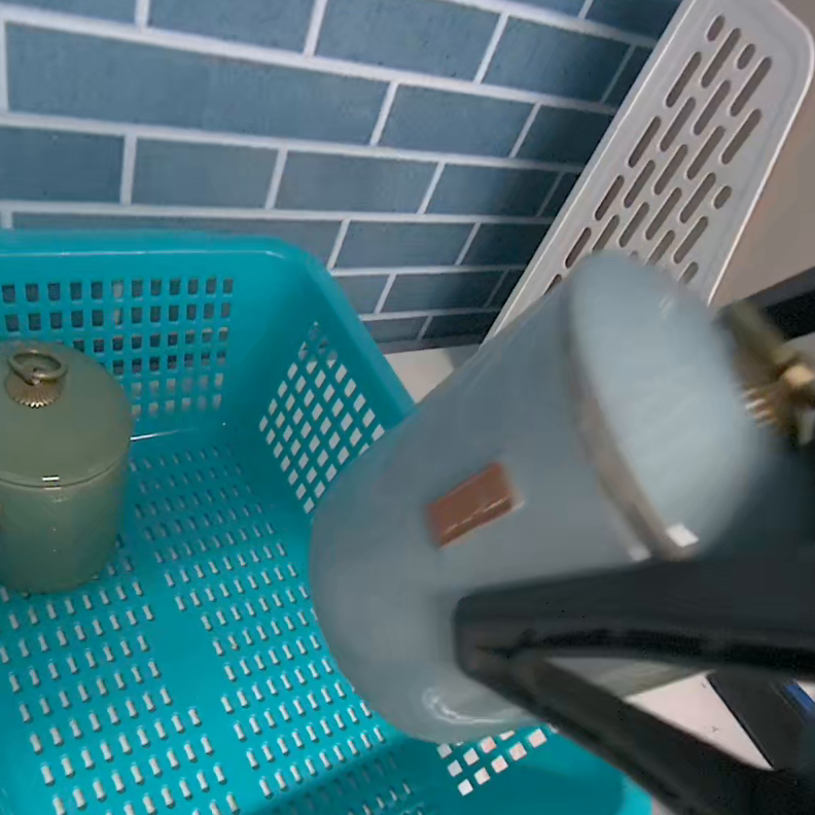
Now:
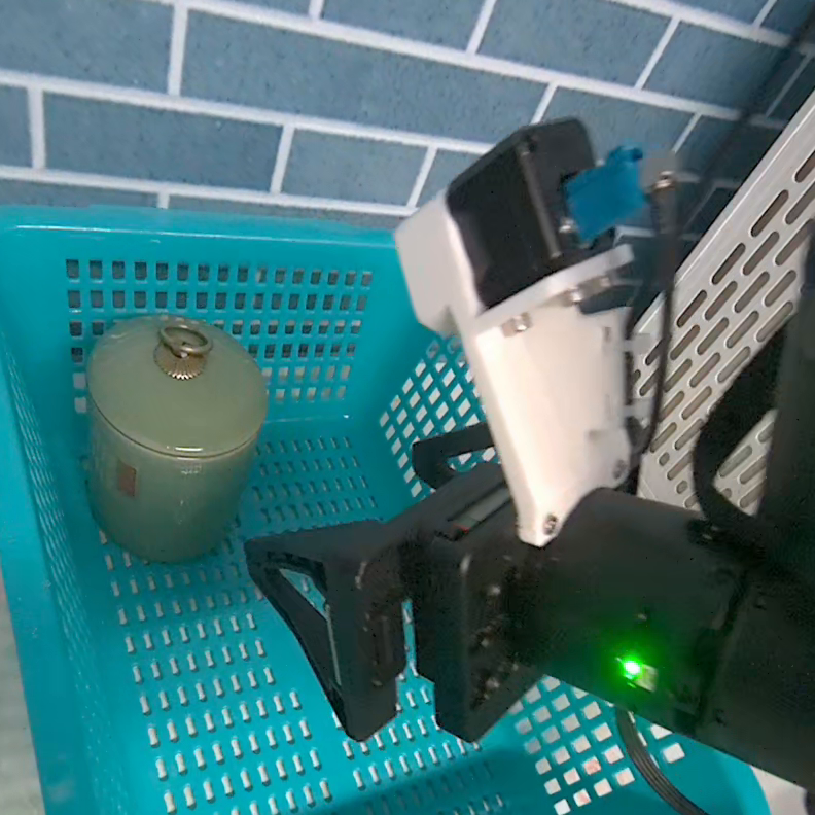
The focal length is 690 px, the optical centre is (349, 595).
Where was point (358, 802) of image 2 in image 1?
[266, 810]
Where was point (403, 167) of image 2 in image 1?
[256, 170]
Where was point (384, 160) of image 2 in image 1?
[235, 164]
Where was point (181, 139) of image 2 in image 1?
[17, 155]
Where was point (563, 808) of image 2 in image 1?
[466, 787]
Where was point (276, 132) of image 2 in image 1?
[117, 142]
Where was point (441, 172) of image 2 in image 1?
[295, 173]
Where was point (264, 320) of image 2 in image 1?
[127, 334]
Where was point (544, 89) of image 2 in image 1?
[387, 86]
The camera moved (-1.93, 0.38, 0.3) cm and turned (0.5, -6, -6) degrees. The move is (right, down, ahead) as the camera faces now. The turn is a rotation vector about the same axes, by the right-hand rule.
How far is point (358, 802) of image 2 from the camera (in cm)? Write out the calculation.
In image 1: (266, 810)
Lens distortion: small, but non-square pixels can throw off triangulation
Depth by eye ≈ 34.2 cm
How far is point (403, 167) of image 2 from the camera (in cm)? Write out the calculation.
In image 1: (256, 170)
Lens distortion: small, but non-square pixels can throw off triangulation
Depth by eye ≈ 41.1 cm
